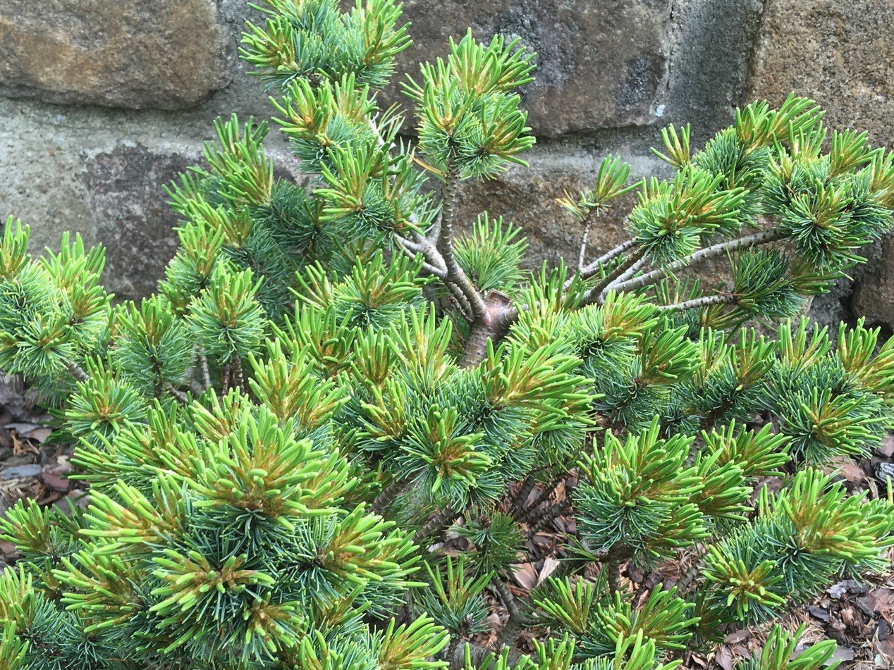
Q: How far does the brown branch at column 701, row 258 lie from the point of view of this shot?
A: 0.826m
